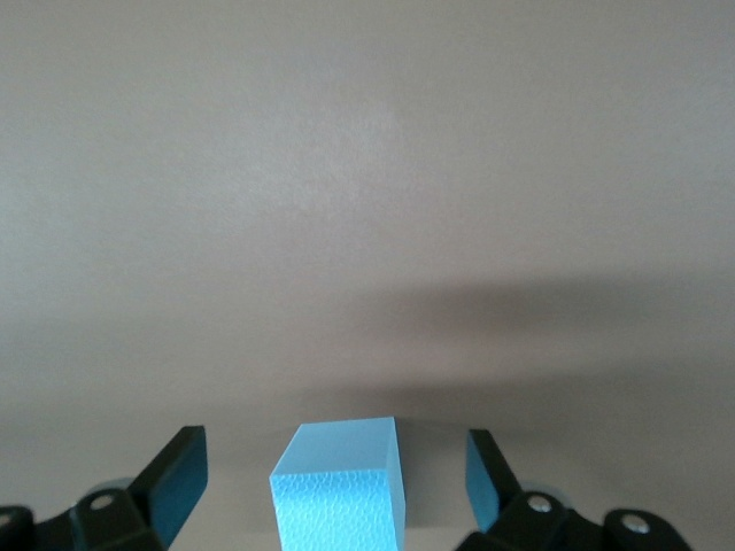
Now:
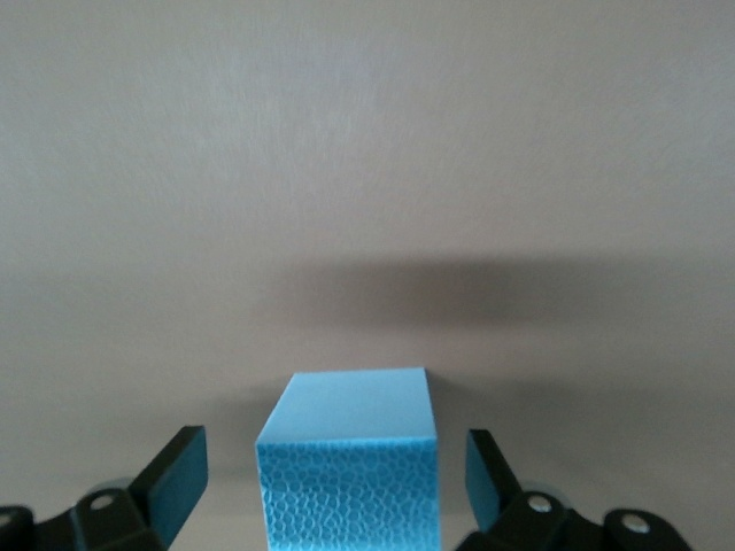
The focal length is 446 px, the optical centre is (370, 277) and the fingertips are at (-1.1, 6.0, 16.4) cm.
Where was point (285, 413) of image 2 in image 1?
[290, 456]
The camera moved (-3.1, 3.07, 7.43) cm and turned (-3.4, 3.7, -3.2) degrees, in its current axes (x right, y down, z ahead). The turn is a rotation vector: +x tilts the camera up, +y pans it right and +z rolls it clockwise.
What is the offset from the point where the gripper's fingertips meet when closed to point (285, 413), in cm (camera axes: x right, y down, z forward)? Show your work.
Match in image 1: (290, 456)
Lens distortion: small
With the camera's turn undone = (290, 456) rotated by (3.4, -3.7, 3.2) degrees = (253, 423)
Shift in x = 253 - 285 = -32 px
Pixels from centre = 253 - 370 = -117 px
Depth = (focal length * move right - pixels from centre * move ahead) / shift = (446 * (-3.1) - (-117) * 7.43) / (-32) = (-1382.6 - (-869.31)) / (-32) = -513.29 / (-32) = 16.0 cm
Right of the camera = (x - centre x) * depth / focal length = (285 - 370) * 16.0 / 446 = -3.0 cm
Down from the camera = (y - centre y) * depth / focal length = (413 - 277) * 16.0 / 446 = 4.9 cm
Offset = (right, down, depth) - fingertips = (-3.0, 4.9, 16.0) - (-1.1, 6.0, 16.4) = (-1.9, -1.1, -0.4) cm
Would closing now pinch that exact spot? maybe
